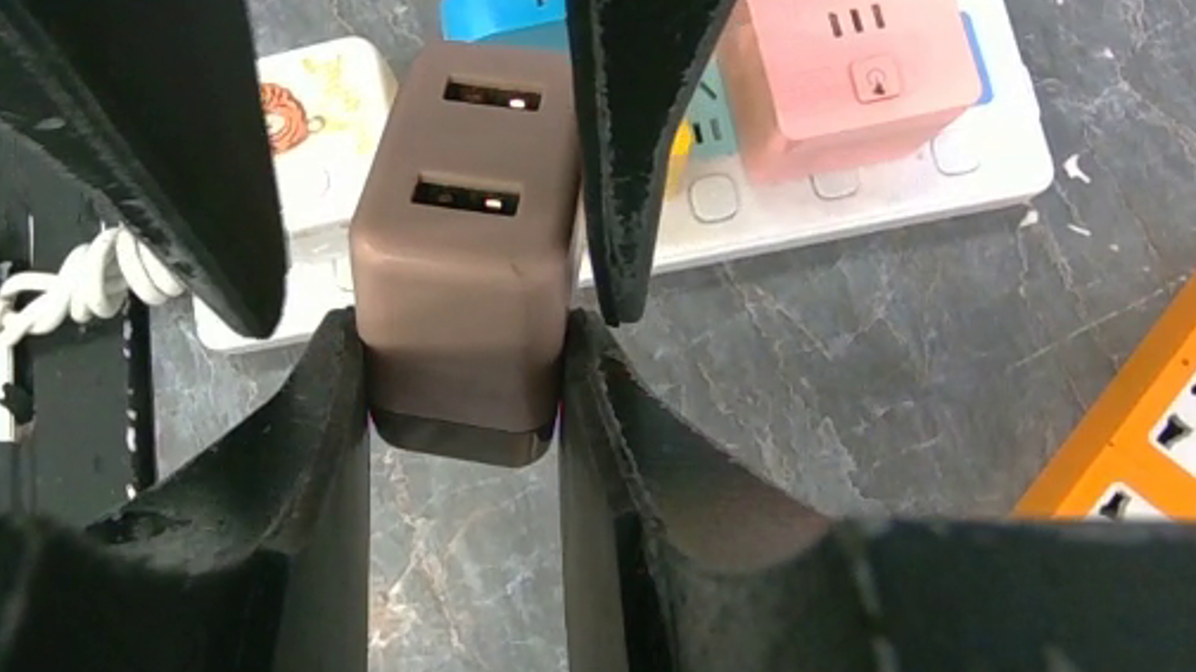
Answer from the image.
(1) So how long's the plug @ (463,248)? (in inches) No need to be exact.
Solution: About 2 in
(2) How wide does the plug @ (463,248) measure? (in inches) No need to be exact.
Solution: About 1 in
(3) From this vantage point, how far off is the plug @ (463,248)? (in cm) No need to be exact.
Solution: About 11 cm
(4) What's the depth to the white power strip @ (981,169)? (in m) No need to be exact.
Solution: About 0.35 m
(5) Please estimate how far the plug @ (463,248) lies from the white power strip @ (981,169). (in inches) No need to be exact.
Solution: About 11 in
